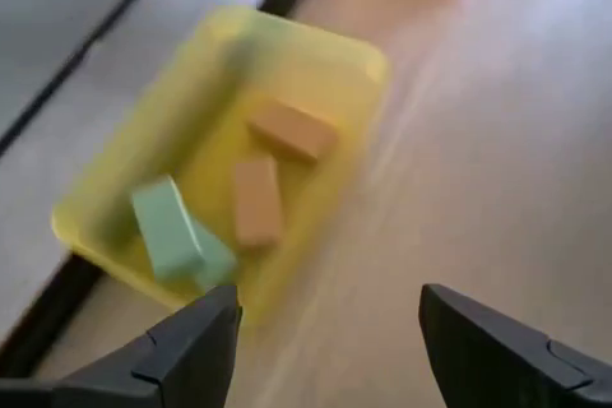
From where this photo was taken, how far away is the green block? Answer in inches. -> 7.3 inches
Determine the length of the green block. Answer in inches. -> 1.7 inches
